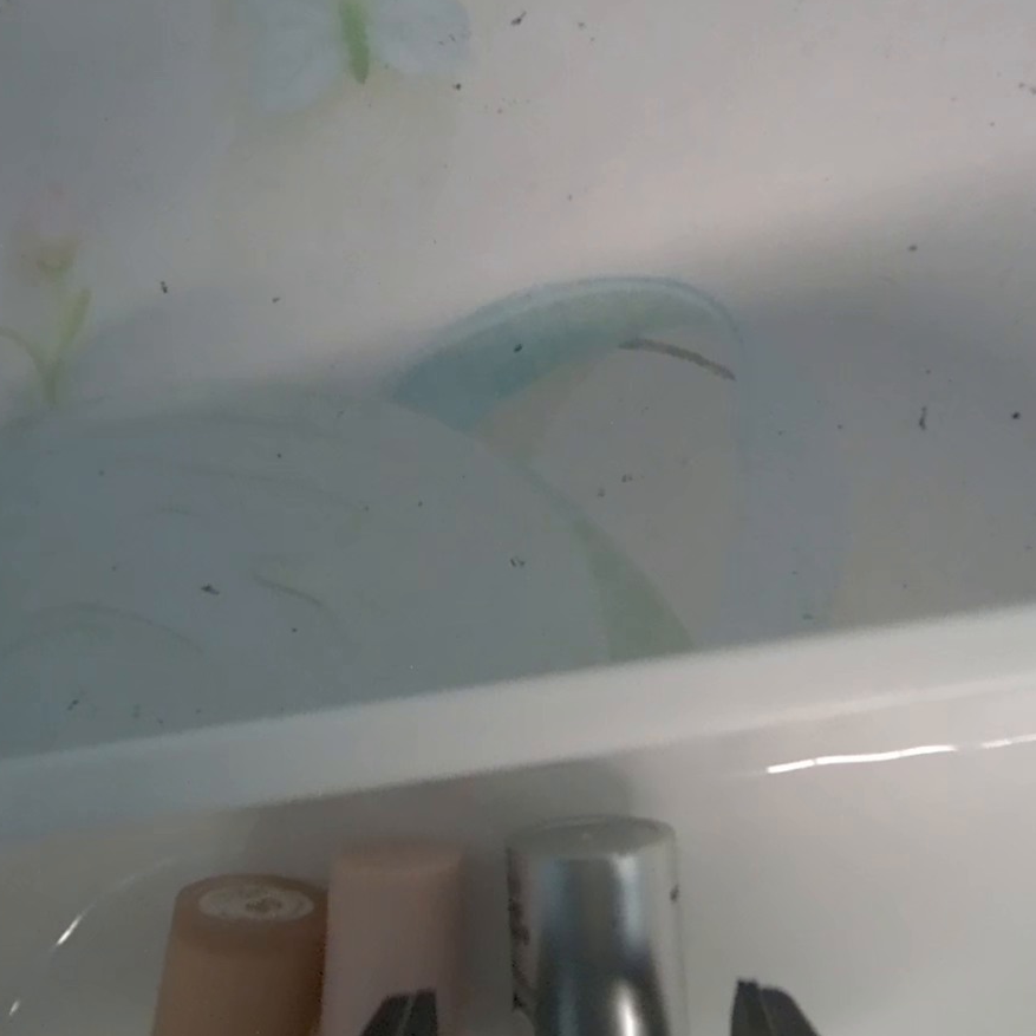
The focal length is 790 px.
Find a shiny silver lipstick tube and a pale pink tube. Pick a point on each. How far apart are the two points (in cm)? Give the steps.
Shiny silver lipstick tube: pixel (594, 976), depth ≈ 9.0 cm
Pale pink tube: pixel (386, 927), depth ≈ 10.5 cm
Difference in the image plane ≈ 2.7 cm
Depth difference = 10.5 − 9.0 = 1.5 cm
Straight-line distance = √(difference in the image plane² + depth difference²) = √(2.7² + 1.5²) = 3.1 cm
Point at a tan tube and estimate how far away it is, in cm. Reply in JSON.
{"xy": [220, 1025], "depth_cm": 10.4}
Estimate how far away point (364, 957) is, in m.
0.104
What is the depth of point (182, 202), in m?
0.135
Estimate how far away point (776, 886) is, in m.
0.116
